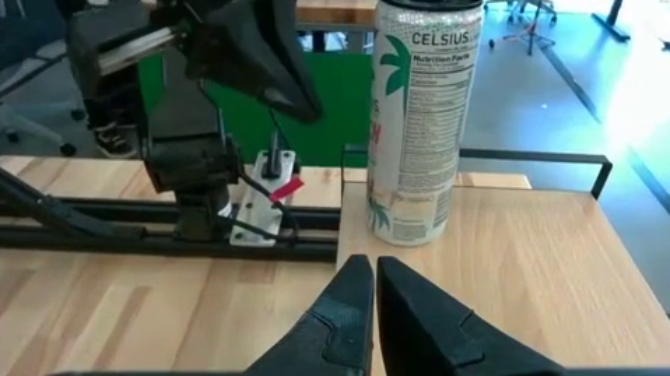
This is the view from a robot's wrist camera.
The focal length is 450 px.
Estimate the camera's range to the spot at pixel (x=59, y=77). 294.4 cm
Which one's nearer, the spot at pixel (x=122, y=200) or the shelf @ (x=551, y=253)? the shelf @ (x=551, y=253)
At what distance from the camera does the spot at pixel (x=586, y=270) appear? 29.0 cm
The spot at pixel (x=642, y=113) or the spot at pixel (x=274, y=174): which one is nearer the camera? the spot at pixel (x=274, y=174)
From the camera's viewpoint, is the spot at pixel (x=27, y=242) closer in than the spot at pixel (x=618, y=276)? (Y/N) N
